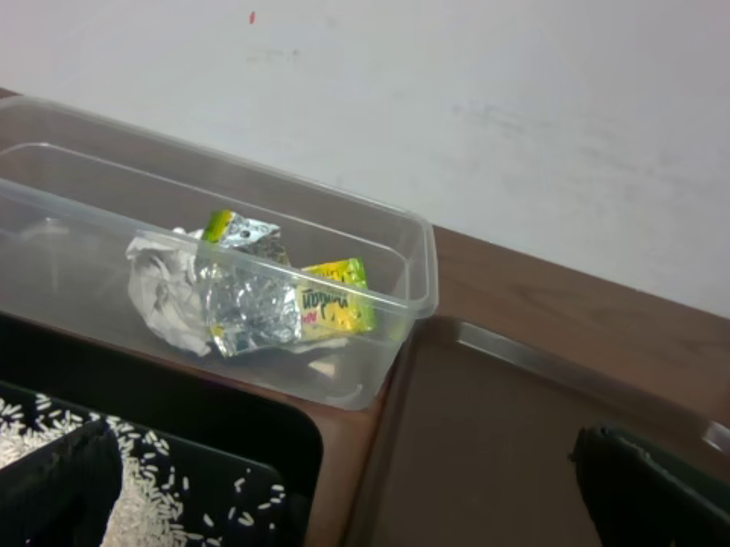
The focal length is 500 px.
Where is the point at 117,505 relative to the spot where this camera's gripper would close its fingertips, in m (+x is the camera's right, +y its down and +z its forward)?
(-0.114, 0.077, 0.134)

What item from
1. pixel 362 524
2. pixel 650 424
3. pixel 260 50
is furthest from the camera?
pixel 260 50

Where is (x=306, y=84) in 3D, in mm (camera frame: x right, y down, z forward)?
(-68, -218, 565)

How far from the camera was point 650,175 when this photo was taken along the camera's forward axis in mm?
576

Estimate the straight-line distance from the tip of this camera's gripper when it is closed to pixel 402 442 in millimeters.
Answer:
235

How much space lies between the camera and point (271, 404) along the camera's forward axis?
0.856ft

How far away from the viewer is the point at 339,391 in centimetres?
32.1

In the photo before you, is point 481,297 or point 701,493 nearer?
point 701,493

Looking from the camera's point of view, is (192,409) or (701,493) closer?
(701,493)

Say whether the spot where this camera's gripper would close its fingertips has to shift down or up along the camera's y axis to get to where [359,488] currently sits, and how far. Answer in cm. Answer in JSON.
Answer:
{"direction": "down", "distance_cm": 8.8}

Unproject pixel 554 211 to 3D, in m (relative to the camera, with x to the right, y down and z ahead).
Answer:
(0.230, -0.075, 0.609)

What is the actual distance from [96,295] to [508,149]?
1.517ft

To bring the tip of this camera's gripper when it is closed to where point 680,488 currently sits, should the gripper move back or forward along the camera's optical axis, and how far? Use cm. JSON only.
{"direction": "back", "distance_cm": 2.5}

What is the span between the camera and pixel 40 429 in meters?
0.248

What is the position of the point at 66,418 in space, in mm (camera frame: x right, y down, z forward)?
(-160, 78, 257)

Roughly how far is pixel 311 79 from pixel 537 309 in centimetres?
35.7

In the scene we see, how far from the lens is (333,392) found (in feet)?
1.053

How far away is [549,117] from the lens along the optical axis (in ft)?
1.825

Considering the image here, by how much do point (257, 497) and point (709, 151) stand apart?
1.927 ft

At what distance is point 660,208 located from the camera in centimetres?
59.3

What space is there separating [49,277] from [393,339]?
211 millimetres

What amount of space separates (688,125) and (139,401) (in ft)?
1.963

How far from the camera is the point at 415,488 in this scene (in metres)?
0.290

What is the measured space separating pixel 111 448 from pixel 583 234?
0.621 m

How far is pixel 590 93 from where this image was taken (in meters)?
0.540

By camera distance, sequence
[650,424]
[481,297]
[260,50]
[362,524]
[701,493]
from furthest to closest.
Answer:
[260,50], [481,297], [650,424], [362,524], [701,493]
